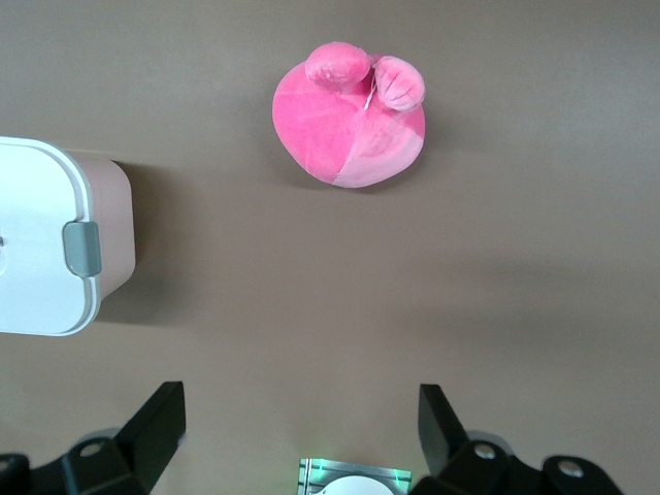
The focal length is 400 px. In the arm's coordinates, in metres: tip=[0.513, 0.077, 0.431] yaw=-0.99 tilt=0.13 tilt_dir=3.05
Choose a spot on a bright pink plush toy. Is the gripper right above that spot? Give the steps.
Bright pink plush toy: pixel (347, 107)
Where the gripper would land: (346, 225)
Error right in the image ≈ 0.008 m
Error up in the image ≈ 0.145 m
Image right, in the arm's axes = (cos(yaw), sin(yaw)) = (cos(-0.99), sin(-0.99)) = (0.549, -0.836)
Image up, in the arm's axes = (-sin(yaw), cos(yaw)) = (0.836, 0.549)
Move = error right × image right + error up × image up = 0.008 × (0.549, -0.836) + 0.145 × (0.836, 0.549) = (0.126, 0.073) m
Goal = tip + move = (0.513, 0.077) + (0.126, 0.073) = (0.639, 0.150) m
Distance to move = √(0.126² + 0.073²) = 0.146 m
Lined up (within 0.02 m)? 0.146 ≥ 0.02, so no
